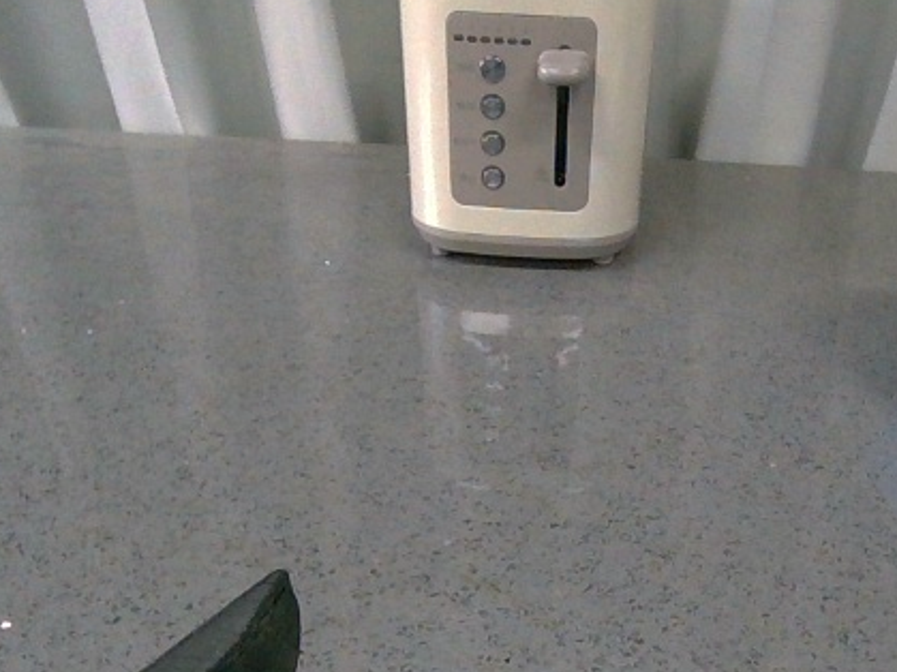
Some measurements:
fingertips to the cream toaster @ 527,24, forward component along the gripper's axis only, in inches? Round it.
The cream toaster @ 527,24 is 17 in ahead.

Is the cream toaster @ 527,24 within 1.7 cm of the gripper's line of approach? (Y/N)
N.

